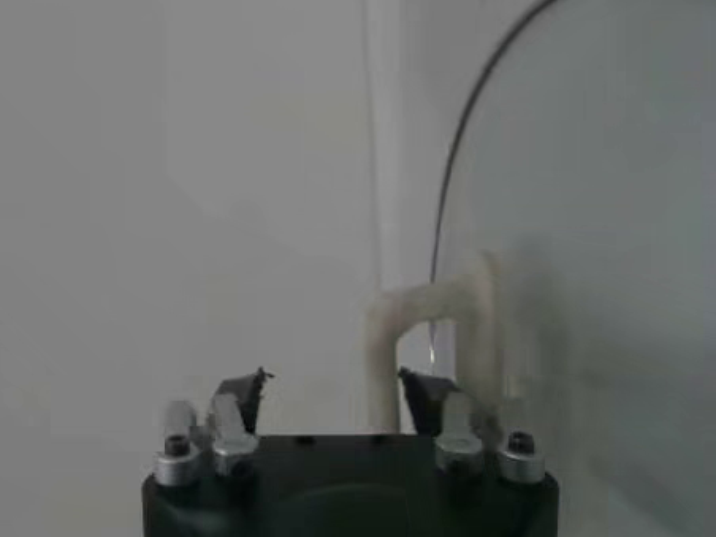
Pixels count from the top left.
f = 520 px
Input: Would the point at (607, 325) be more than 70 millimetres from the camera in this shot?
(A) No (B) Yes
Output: (B)
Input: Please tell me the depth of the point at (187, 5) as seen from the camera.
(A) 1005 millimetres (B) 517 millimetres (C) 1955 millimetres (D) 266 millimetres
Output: (B)
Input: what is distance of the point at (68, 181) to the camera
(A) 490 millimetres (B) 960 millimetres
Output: (A)
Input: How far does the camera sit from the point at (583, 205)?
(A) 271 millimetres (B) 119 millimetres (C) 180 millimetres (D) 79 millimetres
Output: (C)
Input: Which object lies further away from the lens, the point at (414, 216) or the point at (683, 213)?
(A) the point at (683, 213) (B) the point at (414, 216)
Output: (B)
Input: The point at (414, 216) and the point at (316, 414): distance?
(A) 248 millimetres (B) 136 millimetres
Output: (A)
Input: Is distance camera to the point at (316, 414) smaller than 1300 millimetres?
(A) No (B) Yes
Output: (B)
